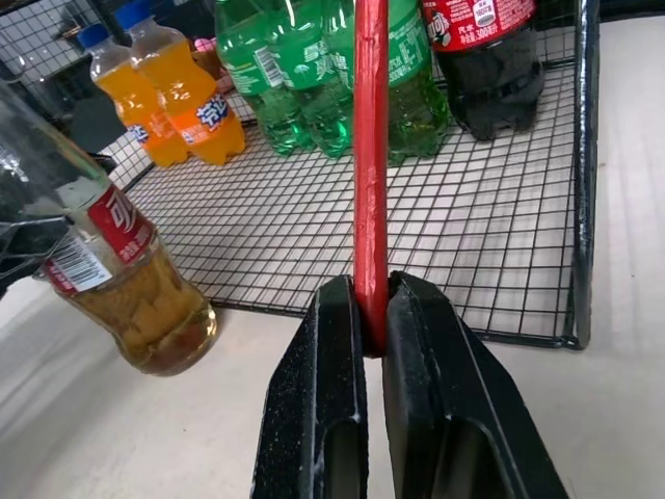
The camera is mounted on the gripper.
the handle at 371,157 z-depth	9.0 cm.
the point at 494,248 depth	21.3 cm.
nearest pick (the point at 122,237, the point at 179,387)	The point at 122,237.
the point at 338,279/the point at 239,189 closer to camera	The point at 338,279.
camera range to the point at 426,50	27.1 cm.
